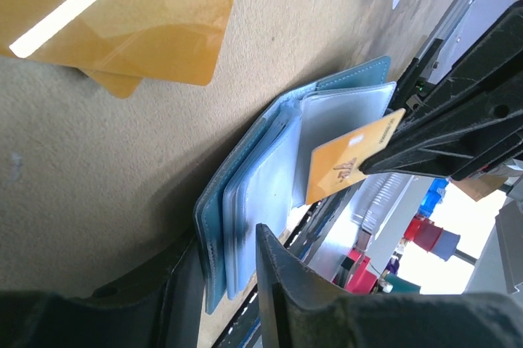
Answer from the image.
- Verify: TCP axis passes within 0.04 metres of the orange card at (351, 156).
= No.
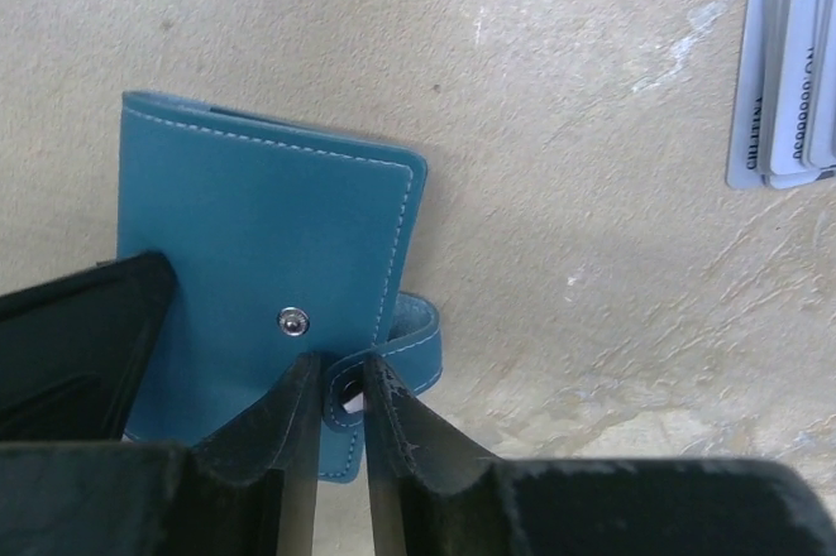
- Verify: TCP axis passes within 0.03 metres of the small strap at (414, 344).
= Yes.
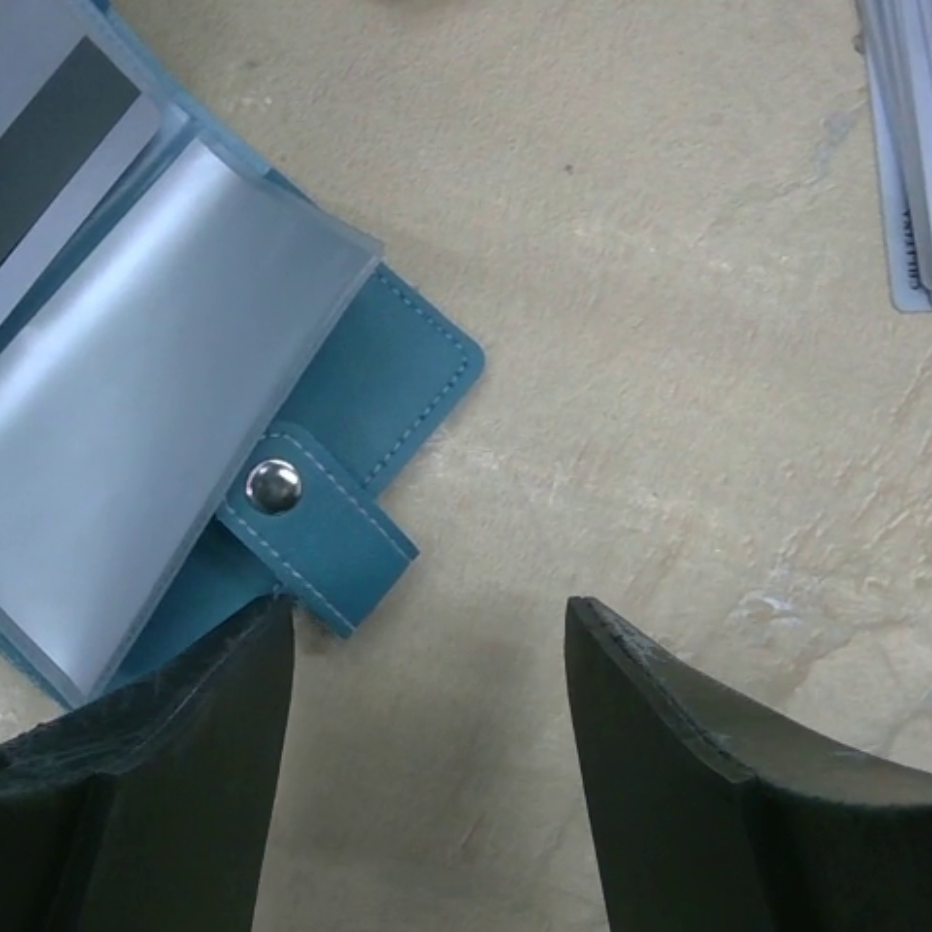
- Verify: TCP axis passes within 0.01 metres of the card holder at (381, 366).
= No.
